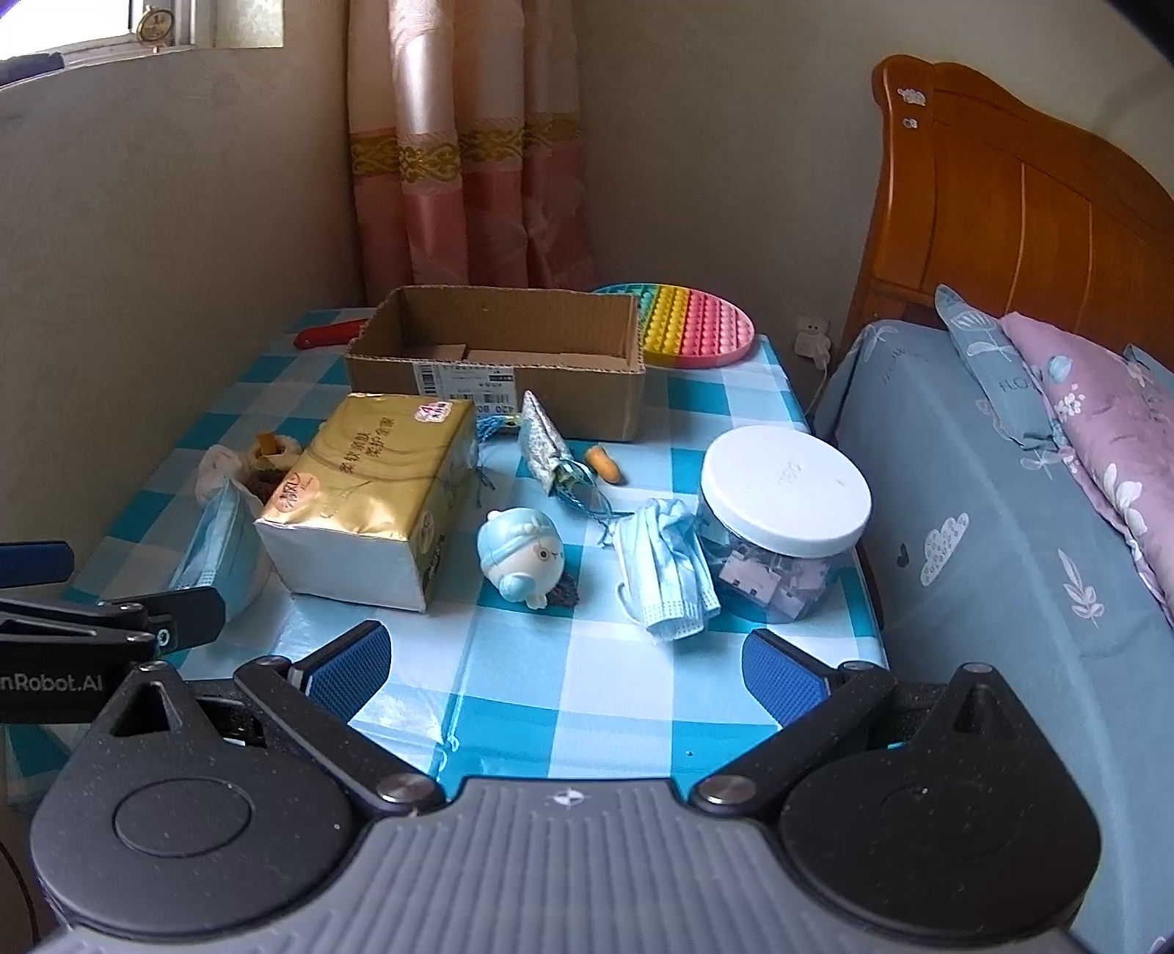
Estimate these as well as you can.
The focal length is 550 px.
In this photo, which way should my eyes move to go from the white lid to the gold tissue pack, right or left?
Left
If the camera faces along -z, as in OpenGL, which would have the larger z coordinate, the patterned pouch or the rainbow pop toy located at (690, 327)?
The patterned pouch
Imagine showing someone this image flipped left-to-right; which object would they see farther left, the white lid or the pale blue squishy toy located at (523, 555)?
The white lid
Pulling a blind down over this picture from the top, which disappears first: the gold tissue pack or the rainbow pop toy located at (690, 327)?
The rainbow pop toy
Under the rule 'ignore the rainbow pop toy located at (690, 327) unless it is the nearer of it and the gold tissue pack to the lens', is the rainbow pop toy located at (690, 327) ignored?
Yes
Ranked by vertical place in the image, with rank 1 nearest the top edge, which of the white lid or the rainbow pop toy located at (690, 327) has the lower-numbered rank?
The rainbow pop toy
